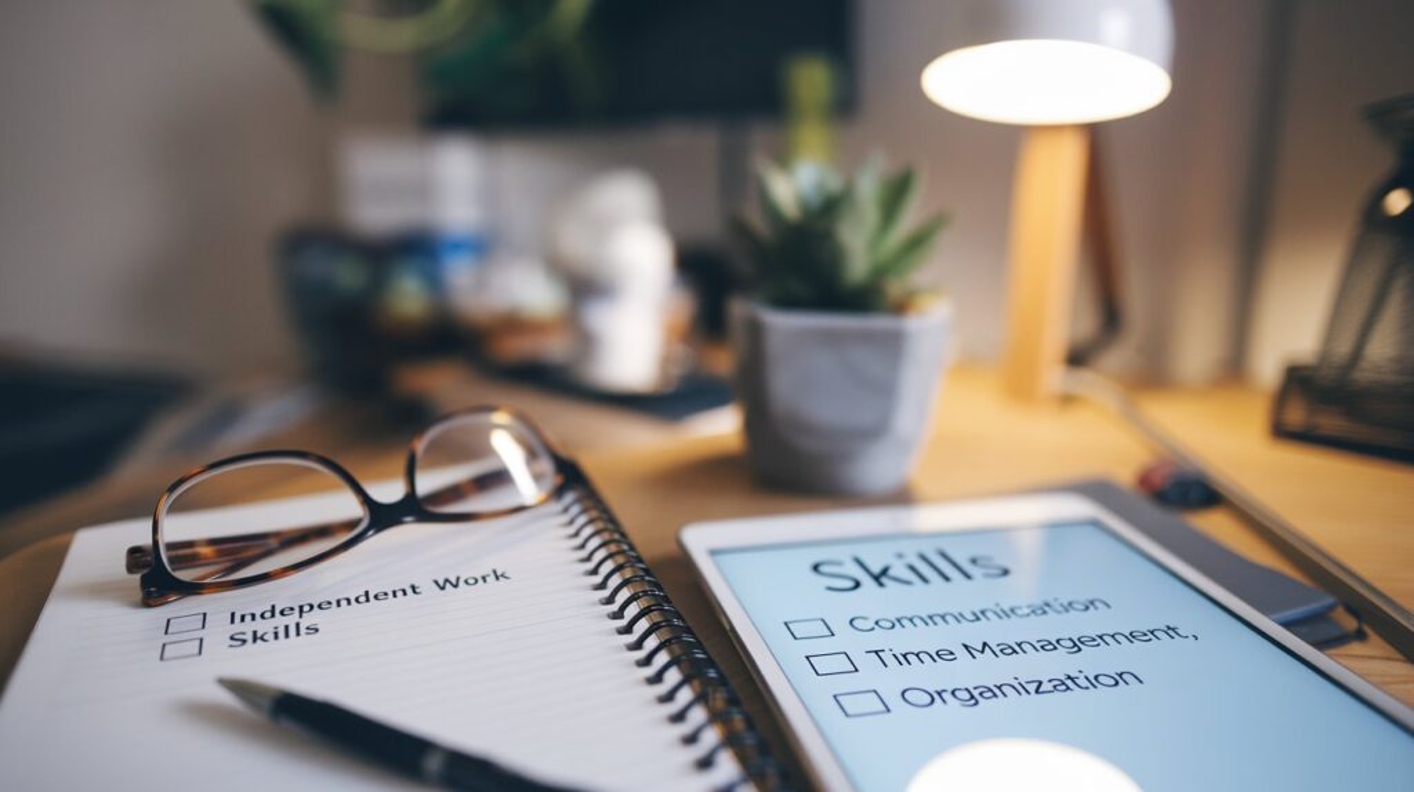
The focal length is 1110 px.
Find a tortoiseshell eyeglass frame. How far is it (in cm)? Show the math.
Pixel: (363, 530)
Opposite edges: (130, 567), (558, 453)
Size in the image = √((558 − 130)² + (567 − 453)²) = 443 px
True size ≈ 13.7 cm
Depth = focal length × true size ÷ size in the image = 1110 × 13.7 ÷ 443 = 34.3 cm
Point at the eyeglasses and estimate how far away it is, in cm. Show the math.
Pixel: (344, 509)
Opposite edges: (127, 556), (551, 450)
Size in the image = √((551 − 127)² + (556 − 450)²) = 437 px
True size ≈ 14.9 cm
Depth = focal length × true size ÷ size in the image = 1110 × 14.9 ÷ 437 = 37.8 cm
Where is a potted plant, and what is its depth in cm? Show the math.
Pixel: (837, 330)
Opposite edges: (837, 173), (837, 491)
Size in the image = 491 − 173 = 318 px
True size ≈ 12.5 cm
Depth = focal length × true size ÷ size in the image = 1110 × 12.5 ÷ 318 = 43.6 cm
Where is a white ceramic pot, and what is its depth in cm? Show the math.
Pixel: (837, 393)
Opposite edges: (742, 403), (939, 382)
Size in the image = √((939 − 742)² + (403 − 382)²) = 198 px
True size ≈ 7.7 cm
Depth = focal length × true size ÷ size in the image = 1110 × 7.7 ÷ 198 = 43.2 cm
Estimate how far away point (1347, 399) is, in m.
0.485
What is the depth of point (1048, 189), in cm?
55.2
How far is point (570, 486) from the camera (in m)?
0.394
